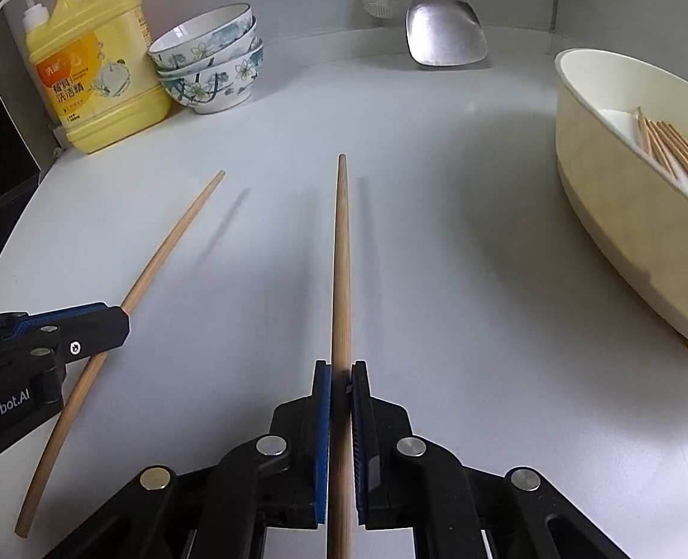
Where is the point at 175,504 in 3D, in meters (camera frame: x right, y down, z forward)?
(-0.034, 0.046, 0.059)

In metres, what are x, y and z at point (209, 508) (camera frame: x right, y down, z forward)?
(-0.024, 0.041, 0.054)

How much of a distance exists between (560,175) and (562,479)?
210 mm

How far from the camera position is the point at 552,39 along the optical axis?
1.331 feet

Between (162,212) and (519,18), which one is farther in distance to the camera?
(519,18)

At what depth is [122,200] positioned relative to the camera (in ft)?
0.883

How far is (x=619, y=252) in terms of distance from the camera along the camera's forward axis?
154mm

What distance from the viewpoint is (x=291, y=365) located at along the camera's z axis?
16.2cm

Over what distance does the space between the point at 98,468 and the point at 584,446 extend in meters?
0.225

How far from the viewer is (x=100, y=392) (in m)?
0.158

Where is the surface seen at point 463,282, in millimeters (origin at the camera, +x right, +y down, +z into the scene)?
(61, 1, 181)

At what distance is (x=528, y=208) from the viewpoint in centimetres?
21.1

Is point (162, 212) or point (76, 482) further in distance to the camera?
point (162, 212)

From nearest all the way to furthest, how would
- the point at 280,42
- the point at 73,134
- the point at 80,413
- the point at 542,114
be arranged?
the point at 80,413, the point at 542,114, the point at 73,134, the point at 280,42

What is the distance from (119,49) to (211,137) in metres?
0.158

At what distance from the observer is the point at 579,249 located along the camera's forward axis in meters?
0.186

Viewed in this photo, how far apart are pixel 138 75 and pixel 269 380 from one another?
0.360 metres

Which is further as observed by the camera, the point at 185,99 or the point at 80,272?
the point at 185,99

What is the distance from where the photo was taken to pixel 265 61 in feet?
1.291

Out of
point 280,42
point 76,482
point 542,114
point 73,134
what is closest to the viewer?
point 76,482

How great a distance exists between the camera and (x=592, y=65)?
0.712 feet

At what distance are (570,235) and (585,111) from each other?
0.080 m
